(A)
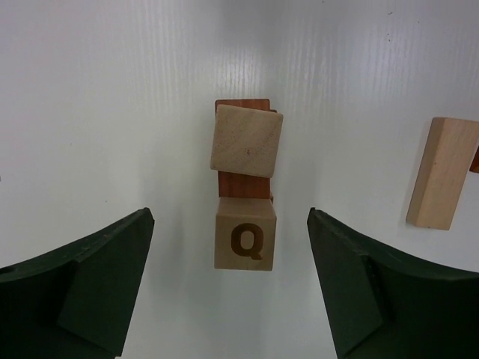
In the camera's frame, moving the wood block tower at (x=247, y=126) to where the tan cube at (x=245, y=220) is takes 0.1 cm to the left, 4.3 cm down and 1.0 cm forward.
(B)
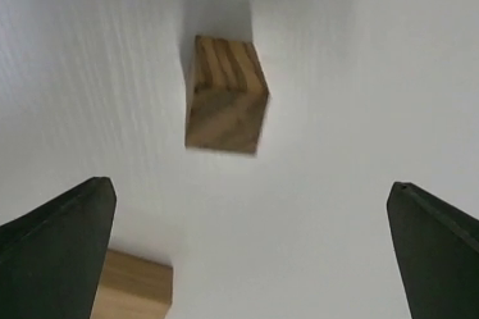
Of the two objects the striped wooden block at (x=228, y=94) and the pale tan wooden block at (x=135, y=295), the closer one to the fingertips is the striped wooden block.
